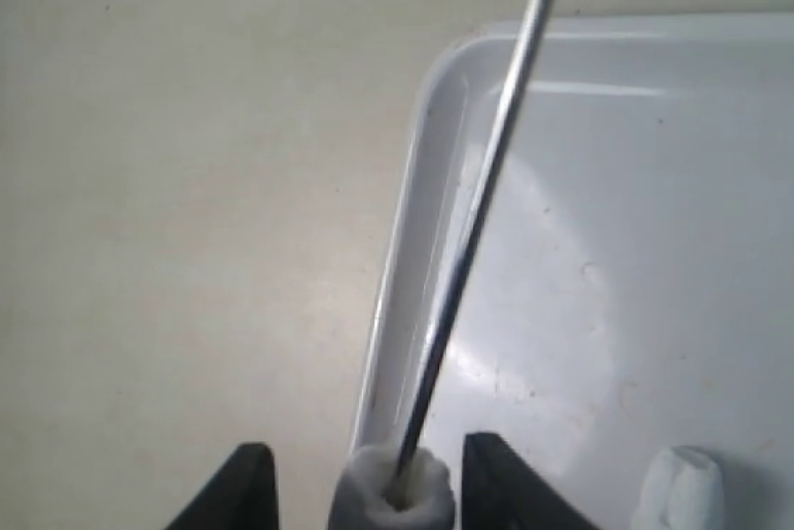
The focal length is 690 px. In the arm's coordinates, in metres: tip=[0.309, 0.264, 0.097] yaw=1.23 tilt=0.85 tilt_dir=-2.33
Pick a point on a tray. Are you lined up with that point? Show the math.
Tray: at (637, 319)
Going straight down, the gripper lands at: (641, 415)
Offset right in the picture ≈ -0.003 m
Offset up in the picture ≈ 0.027 m
Picture right, in the arm's axes = (cos(yaw), sin(yaw)) = (cos(1.23), sin(1.23)) = (0.334, 0.942)
Picture up, in the arm's axes = (-sin(yaw), cos(yaw)) = (-0.942, 0.334)
Move = offset right × picture right + offset up × picture up = -0.003 × (0.334, 0.942) + 0.027 × (-0.942, 0.334) = (-0.026, 0.006) m
Goal = tip + move = (0.309, 0.264) + (-0.026, 0.006) = (0.283, 0.270) m
Distance to move = √((-0.026)² + 0.006²) = 0.027 m
Lined up (within 0.02 m)? 0.027 ≥ 0.02, so no
